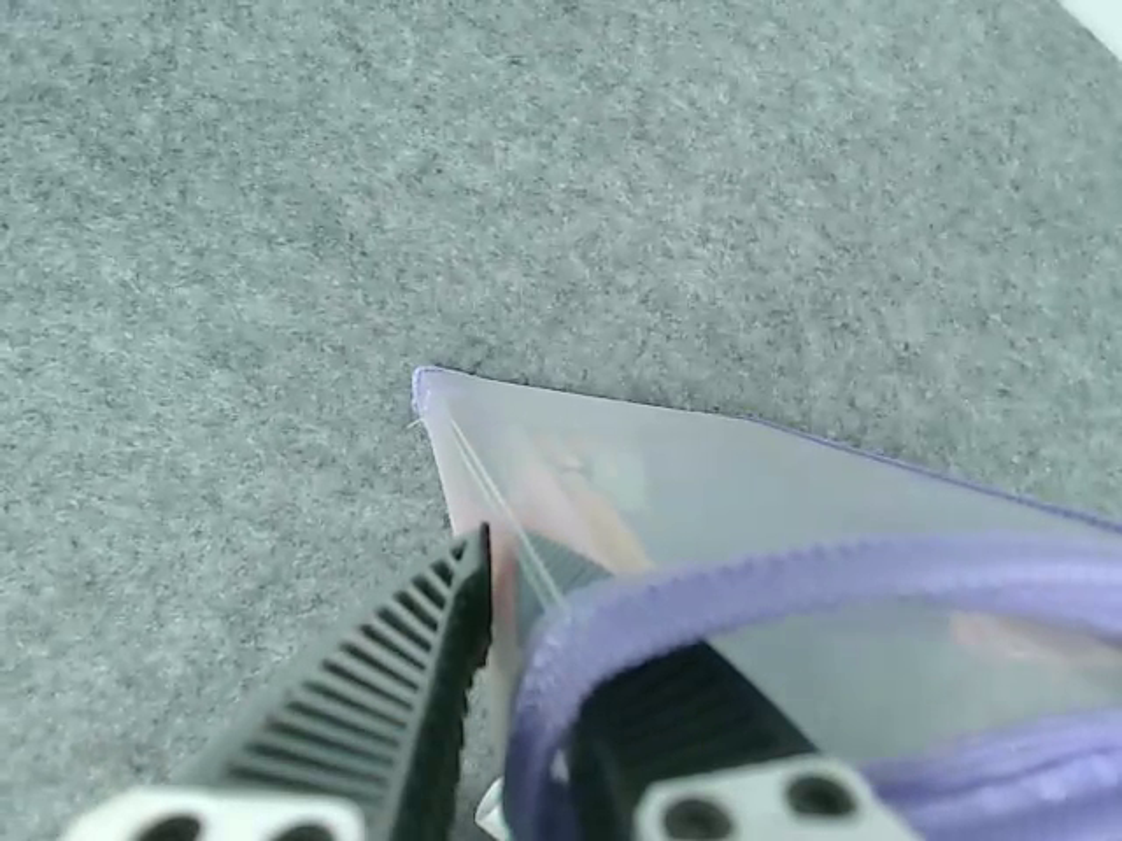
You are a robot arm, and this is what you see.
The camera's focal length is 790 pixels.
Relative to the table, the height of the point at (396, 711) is 19.4 cm.
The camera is 28.9 cm above the table.
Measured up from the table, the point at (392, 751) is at 20.0 cm.
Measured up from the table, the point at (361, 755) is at 19.9 cm.
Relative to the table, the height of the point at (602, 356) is 0.0 cm.
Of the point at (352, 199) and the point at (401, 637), the point at (401, 637) is higher.
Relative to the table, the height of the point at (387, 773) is 20.3 cm.
